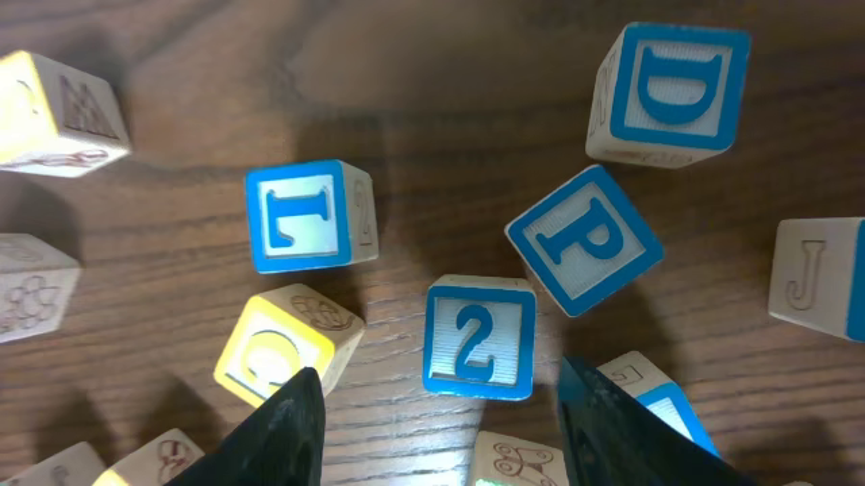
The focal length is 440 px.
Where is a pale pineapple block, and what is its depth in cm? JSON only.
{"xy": [41, 272], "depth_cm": 15.6}
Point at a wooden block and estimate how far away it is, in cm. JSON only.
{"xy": [64, 137], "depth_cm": 14.1}
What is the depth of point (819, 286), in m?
0.11
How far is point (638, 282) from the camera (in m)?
0.14
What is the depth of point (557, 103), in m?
0.14
